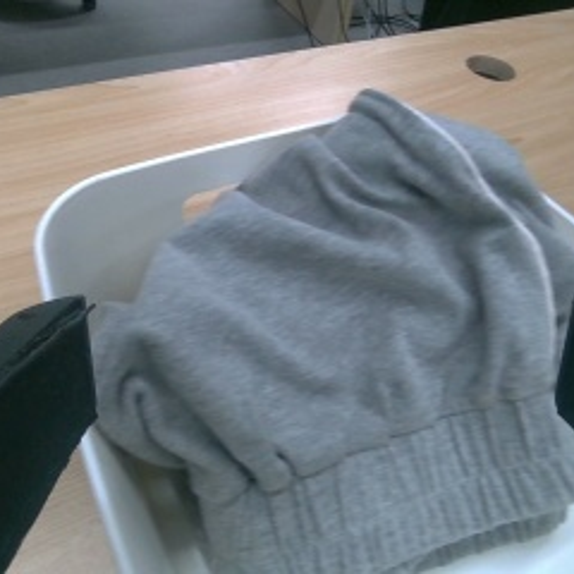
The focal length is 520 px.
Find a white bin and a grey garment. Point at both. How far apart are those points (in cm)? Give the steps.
White bin: at (108, 221), depth ≈ 21.4 cm
Grey garment: at (326, 355), depth ≈ 19.0 cm
Offset across the image ≈ 10.1 cm
Depth offset = 21.4 - 19.0 = 2.4 cm
Total distance = √(offset across the image² + depth offset²) = √(10.1² + 2.4²) = 10.4 cm
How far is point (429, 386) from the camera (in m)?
0.193
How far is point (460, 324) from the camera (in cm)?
19.4
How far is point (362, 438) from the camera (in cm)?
18.4
